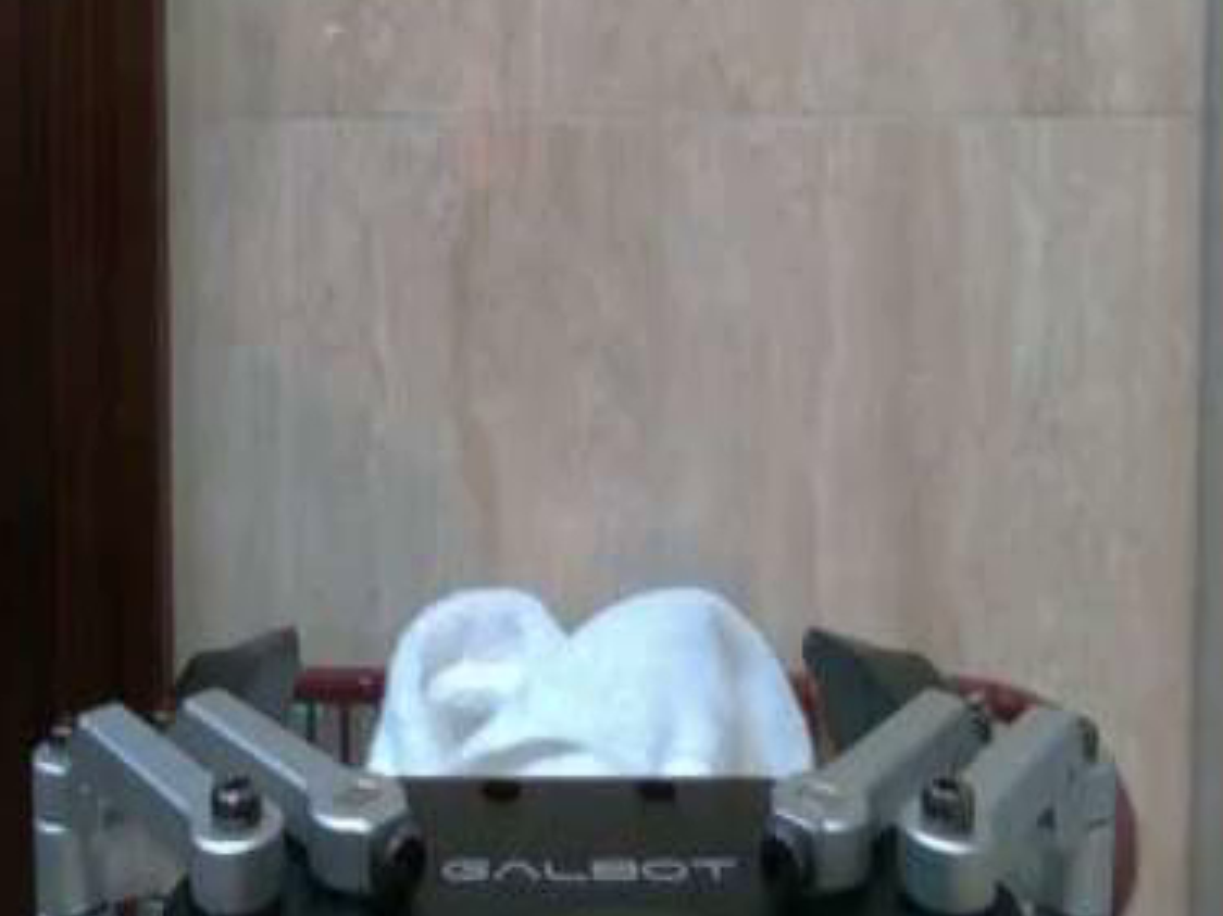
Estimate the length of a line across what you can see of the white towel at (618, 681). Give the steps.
True size ≈ 16.5 cm
Endpoints: (390, 679), (788, 683)
Size in the image = √((788 - 390)² + (683 - 679)²) = 398 px
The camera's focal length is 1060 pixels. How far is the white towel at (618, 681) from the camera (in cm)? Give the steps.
Distance = focal length × true size / size in the image = 1060 × 16.5 / 398 = 43.9 cm
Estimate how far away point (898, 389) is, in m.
0.521
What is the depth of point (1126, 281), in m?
0.520
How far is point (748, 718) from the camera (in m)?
0.423
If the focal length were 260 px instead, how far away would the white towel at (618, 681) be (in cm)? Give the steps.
Distance = focal length × true size / size in the image = 260 × 16.5 / 398 = 10.8 cm
